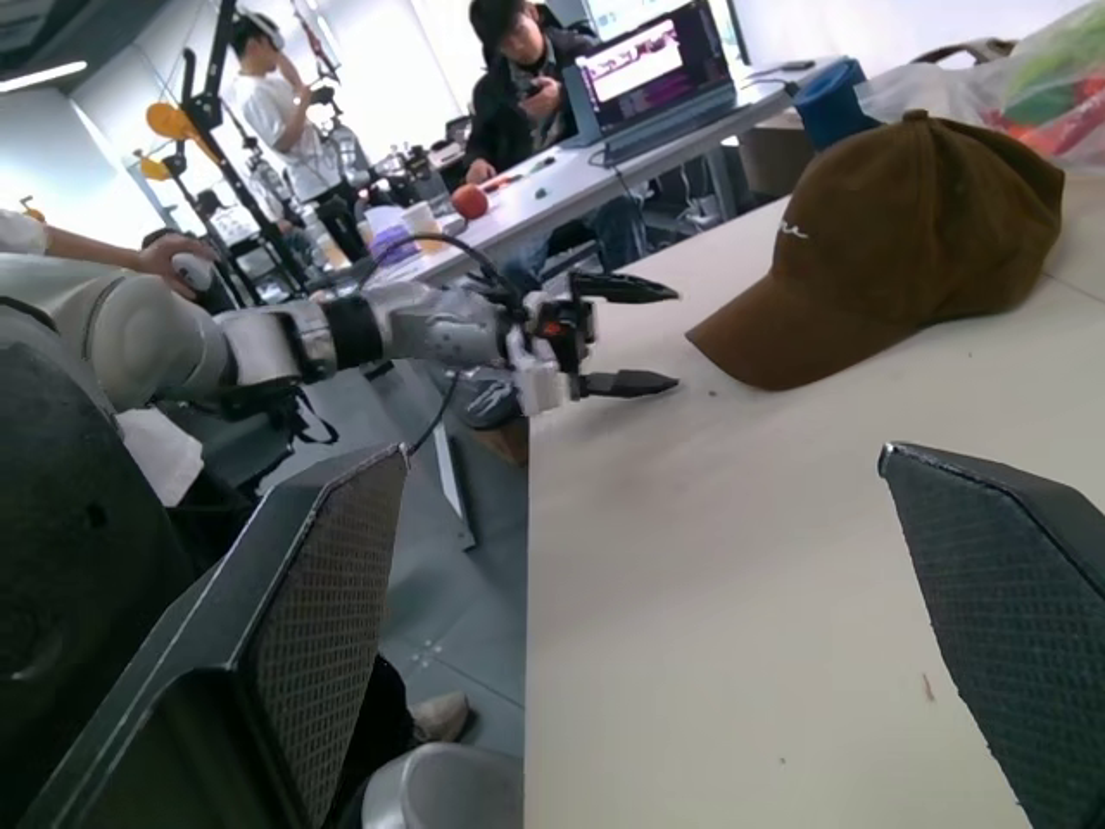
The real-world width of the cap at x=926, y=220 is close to 142 millimeters.
